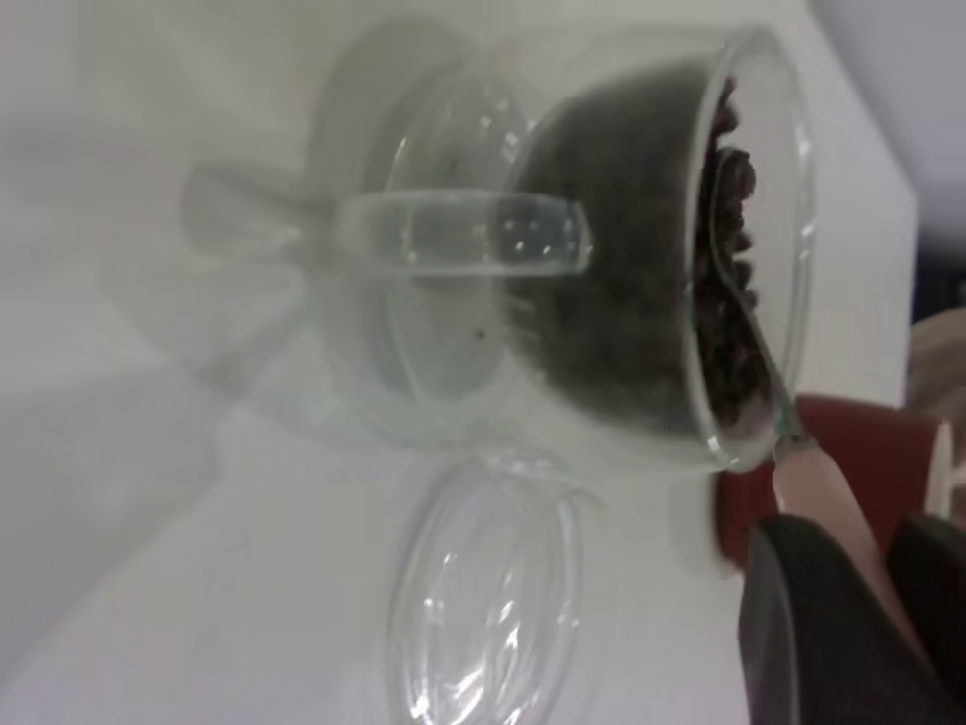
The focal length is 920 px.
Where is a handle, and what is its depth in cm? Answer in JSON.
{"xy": [243, 212], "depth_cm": 18.1}
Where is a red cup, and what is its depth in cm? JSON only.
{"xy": [894, 453], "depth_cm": 38.3}
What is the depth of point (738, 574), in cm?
46.0
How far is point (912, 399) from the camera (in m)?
1.123
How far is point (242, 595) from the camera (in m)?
0.186
